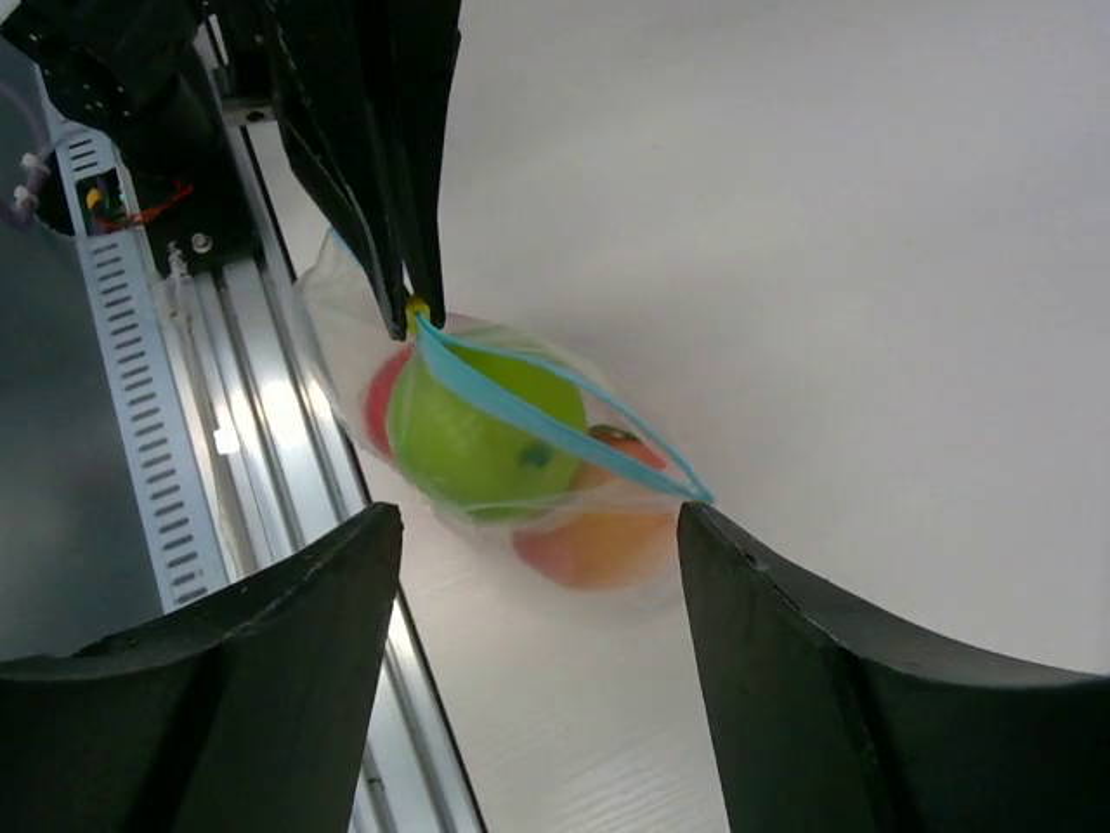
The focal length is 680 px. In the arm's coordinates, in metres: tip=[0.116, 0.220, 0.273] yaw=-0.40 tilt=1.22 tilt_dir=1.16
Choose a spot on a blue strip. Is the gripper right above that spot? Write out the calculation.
Blue strip: at (448, 368)
Spot straight below the gripper: (529, 609)
Offset right in the image ≈ -0.029 m
Offset up in the image ≈ 0.057 m
Image right, in the arm's axes = (cos(yaw), sin(yaw)) = (cos(-0.40), sin(-0.40)) = (0.921, -0.389)
Image up, in the arm's axes = (-sin(yaw), cos(yaw)) = (0.389, 0.921)
Move = offset right × image right + offset up × image up = -0.029 × (0.921, -0.389) + 0.057 × (0.389, 0.921) = (-0.005, 0.064) m
New position = tip + move = (0.116, 0.220) + (-0.005, 0.064) = (0.111, 0.284) m
Distance to move = √((-0.005)² + 0.064²) = 0.064 m
Lined up (within 0.02 m)? 0.064 ≥ 0.02, so no
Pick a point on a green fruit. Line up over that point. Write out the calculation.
Green fruit: at (476, 464)
Spot straight below the gripper: (529, 609)
Offset right in the image ≈ -0.020 m
Offset up in the image ≈ 0.033 m
Image right, in the arm's axes = (cos(yaw), sin(yaw)) = (cos(-0.40), sin(-0.40)) = (0.921, -0.389)
Image up, in the arm's axes = (-sin(yaw), cos(yaw)) = (0.389, 0.921)
Move = offset right × image right + offset up × image up = -0.020 × (0.921, -0.389) + 0.033 × (0.389, 0.921) = (-0.006, 0.038) m
New position = tip + move = (0.116, 0.220) + (-0.006, 0.038) = (0.110, 0.258) m
Distance to move = √((-0.006)² + 0.038²) = 0.038 m
Lined up already (within 0.02 m)? 0.038 ≥ 0.02, so no
